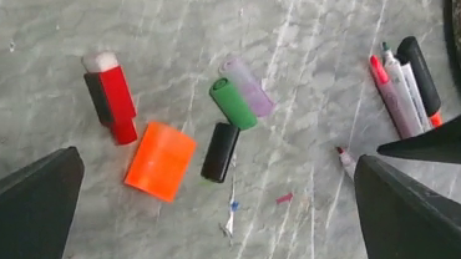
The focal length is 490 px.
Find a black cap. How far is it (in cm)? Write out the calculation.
Pixel: (219, 152)
Endpoints: (211, 181), (229, 123)
Span in pixels = sqrt((229 - 211)^2 + (181 - 123)^2) = 61 px
True span: about 3.2 cm
Depth = focal length * true span / span in pixels = 490 * 3.2 / 61 = 25.7 cm
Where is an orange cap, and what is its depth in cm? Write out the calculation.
Pixel: (160, 161)
Endpoints: (146, 193), (174, 129)
Span in pixels = sqrt((174 - 146)^2 + (193 - 129)^2) = 70 px
True span: about 3.1 cm
Depth = focal length * true span / span in pixels = 490 * 3.1 / 70 = 21.7 cm
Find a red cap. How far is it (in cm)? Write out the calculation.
Pixel: (116, 108)
Endpoints: (96, 53), (128, 144)
Span in pixels = sqrt((128 - 96)^2 + (144 - 53)^2) = 96 px
True span: about 4.1 cm
Depth = focal length * true span / span in pixels = 490 * 4.1 / 96 = 20.9 cm
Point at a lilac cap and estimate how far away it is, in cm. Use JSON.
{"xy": [252, 85], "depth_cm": 26.8}
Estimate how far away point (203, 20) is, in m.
0.25
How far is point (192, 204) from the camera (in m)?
0.25
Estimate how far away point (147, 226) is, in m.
0.23
